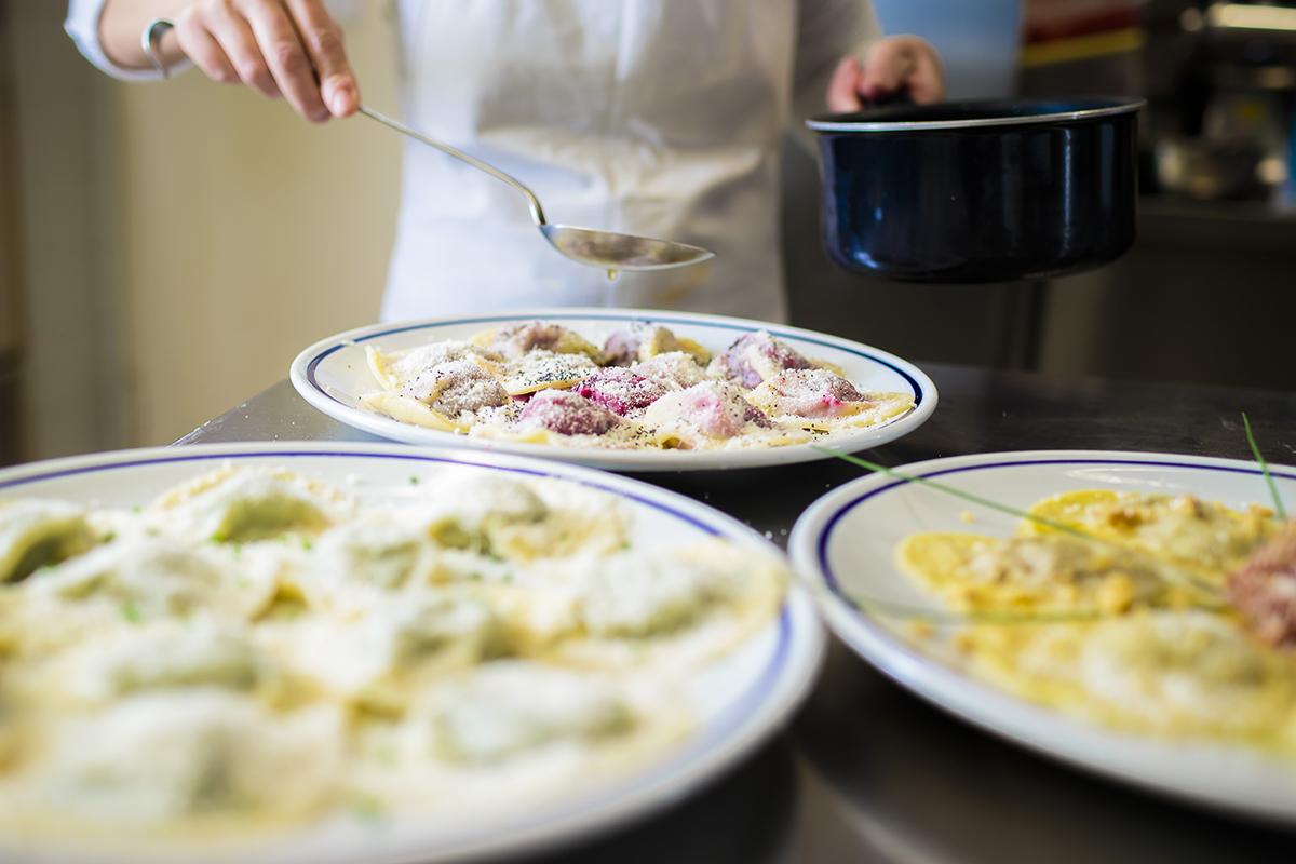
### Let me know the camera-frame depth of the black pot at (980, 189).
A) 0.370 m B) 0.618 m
B) 0.618 m

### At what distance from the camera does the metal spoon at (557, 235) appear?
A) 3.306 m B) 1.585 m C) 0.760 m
C) 0.760 m

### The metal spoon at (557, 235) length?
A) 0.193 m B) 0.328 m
B) 0.328 m

